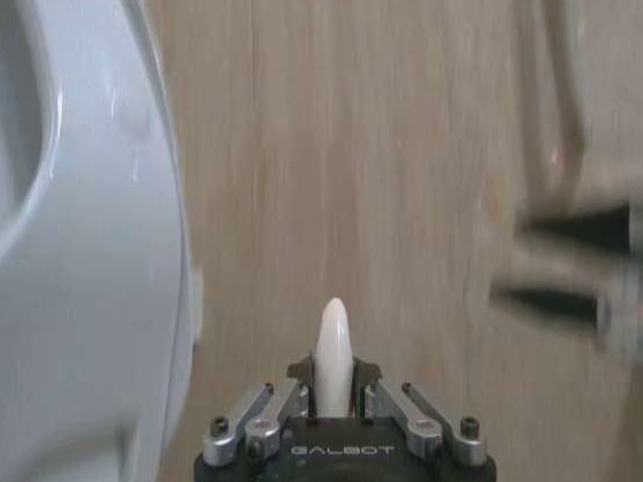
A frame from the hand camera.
- which one is more distant the thin white stick @ (333, 343) or the spot at pixel (345, 152)
- I'd go with the spot at pixel (345, 152).
- What distance separates the spot at pixel (597, 82) from the camera? Roughly is fine.
- It's roughly 41 centimeters from the lens.
- which one closer to camera, the spot at pixel (99, 376) or the spot at pixel (535, 97)?
- Pretty sure it's the spot at pixel (99, 376).
- What's the camera's distance to the spot at pixel (559, 83)? Roughly is fine.
- 42 centimeters from the camera.
- what depth is the spot at pixel (450, 429) at
Roughly is fine.
- Around 13 centimeters.
- 30 centimeters — is the spot at pixel (263, 23) closer than that to the camera?
- No
- Straight-line distance, the thin white stick @ (333, 343) to the spot at pixel (597, 82)? Roughly is fine.
- Around 40 centimeters, point to point.
